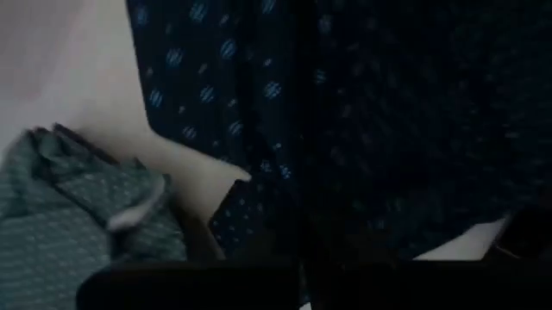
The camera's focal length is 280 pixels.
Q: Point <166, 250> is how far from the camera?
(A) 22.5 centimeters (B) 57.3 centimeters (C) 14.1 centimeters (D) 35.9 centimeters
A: A
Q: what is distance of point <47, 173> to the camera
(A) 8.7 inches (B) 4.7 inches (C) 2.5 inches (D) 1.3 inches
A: A
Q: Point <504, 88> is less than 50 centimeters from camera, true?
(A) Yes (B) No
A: A
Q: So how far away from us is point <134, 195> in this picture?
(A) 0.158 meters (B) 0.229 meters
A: B
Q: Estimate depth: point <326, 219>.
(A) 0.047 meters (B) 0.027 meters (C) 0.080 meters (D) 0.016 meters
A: C
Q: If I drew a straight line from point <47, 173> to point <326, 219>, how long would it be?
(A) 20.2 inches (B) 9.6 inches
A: B
